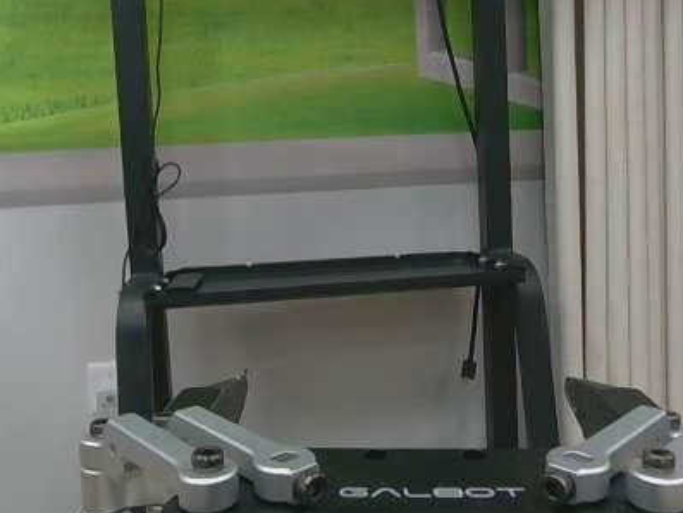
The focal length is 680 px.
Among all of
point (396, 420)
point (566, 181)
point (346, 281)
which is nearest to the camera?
point (346, 281)

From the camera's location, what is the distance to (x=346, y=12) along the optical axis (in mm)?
1054

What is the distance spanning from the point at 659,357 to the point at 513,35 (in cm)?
55.9

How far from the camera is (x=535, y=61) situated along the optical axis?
1077mm

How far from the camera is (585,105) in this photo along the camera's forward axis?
3.163 feet

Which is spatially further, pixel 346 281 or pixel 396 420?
pixel 396 420

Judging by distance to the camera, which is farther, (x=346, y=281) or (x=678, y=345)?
(x=678, y=345)

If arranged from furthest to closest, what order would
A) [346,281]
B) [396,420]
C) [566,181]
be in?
[396,420] > [566,181] > [346,281]

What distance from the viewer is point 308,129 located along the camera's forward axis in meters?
1.07

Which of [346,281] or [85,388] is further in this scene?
[85,388]

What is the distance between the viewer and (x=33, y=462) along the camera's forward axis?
3.603 feet

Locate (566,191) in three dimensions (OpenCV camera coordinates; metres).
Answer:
(0.336, -0.096, 0.984)

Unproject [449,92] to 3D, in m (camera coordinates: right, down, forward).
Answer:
(0.177, -0.267, 1.081)

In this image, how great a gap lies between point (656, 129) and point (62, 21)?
0.91 m

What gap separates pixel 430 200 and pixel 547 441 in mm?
421

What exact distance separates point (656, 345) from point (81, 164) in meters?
0.92

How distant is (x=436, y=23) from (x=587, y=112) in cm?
28.5

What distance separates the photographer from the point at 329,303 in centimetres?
110.0

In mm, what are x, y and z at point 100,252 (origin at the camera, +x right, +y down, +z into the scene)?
(-374, -7, 1070)

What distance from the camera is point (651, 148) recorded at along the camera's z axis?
0.97 metres

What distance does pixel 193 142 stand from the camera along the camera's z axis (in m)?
1.06

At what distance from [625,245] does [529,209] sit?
179mm

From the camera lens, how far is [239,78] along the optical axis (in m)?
1.05
